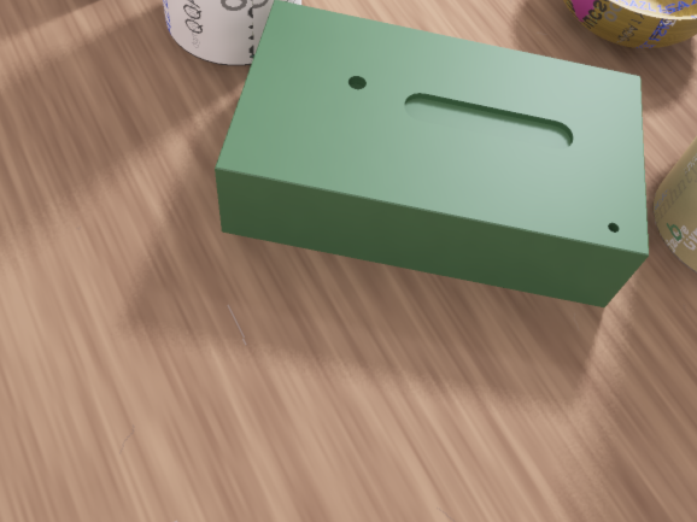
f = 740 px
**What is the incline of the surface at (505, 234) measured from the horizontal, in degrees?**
90°

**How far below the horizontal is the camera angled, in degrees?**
60°

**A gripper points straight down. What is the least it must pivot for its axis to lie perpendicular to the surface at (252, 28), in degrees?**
90°

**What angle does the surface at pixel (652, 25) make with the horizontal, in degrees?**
86°

